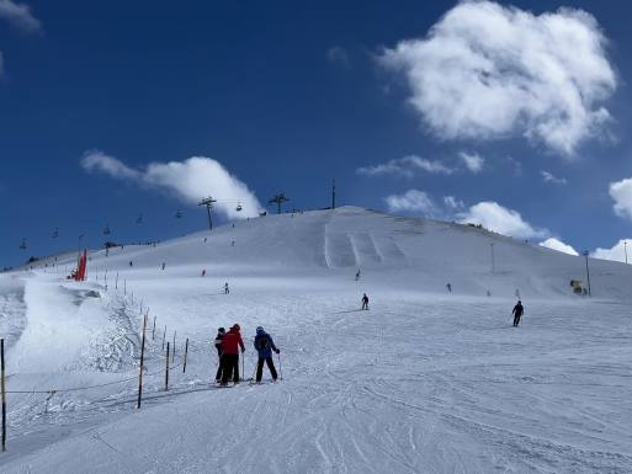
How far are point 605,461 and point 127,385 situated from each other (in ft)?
42.7

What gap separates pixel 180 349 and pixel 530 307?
23.8 metres

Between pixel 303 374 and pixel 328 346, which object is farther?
pixel 328 346

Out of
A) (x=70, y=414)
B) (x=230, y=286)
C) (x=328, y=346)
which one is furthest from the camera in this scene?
(x=230, y=286)

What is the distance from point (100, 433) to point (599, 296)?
215 ft

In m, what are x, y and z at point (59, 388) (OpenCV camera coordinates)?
(-6.93, 4.11, 15.37)

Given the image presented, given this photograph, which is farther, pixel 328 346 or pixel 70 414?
pixel 328 346

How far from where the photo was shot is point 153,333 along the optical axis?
2724 cm

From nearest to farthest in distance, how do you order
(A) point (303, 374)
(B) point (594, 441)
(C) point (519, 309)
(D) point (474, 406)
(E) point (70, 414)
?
(B) point (594, 441) < (D) point (474, 406) < (E) point (70, 414) < (A) point (303, 374) < (C) point (519, 309)

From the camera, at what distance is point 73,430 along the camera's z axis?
31.9 ft

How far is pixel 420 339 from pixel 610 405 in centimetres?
1541

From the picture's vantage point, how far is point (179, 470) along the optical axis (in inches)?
259

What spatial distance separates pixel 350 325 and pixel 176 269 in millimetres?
46803

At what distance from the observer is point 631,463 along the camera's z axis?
5704 mm

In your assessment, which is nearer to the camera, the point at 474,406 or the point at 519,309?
the point at 474,406

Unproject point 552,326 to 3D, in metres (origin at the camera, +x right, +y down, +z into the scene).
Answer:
(11.19, 4.27, 26.16)

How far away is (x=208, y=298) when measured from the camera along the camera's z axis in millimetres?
41880

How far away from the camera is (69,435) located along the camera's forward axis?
30.5ft

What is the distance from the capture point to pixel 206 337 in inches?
1070

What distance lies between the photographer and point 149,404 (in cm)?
1176

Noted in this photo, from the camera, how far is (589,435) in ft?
22.6

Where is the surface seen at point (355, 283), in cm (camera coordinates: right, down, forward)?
(416, 495, 5877)

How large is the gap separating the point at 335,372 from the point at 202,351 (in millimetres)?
10239
